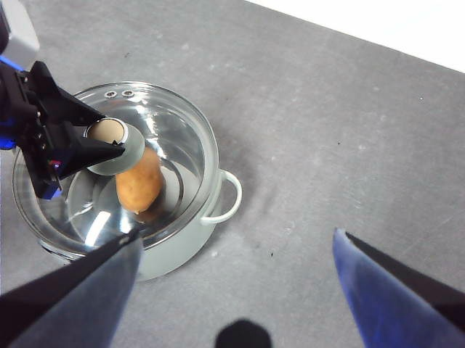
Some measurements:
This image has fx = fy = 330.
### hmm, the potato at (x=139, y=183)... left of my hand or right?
Left

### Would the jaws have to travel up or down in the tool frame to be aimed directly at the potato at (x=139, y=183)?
Down

